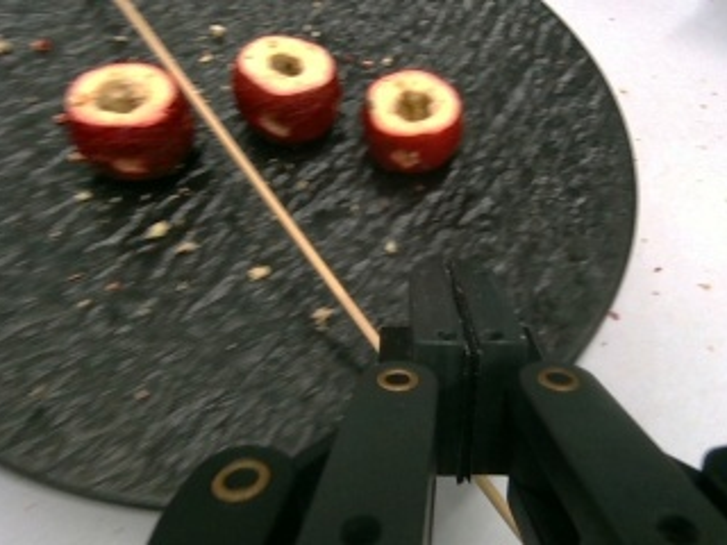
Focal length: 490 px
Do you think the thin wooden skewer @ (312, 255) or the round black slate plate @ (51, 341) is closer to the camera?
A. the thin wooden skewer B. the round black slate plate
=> B. the round black slate plate
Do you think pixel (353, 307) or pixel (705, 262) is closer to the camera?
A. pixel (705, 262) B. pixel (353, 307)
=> B. pixel (353, 307)
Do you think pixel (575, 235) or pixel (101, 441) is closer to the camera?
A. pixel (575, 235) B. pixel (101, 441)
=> B. pixel (101, 441)
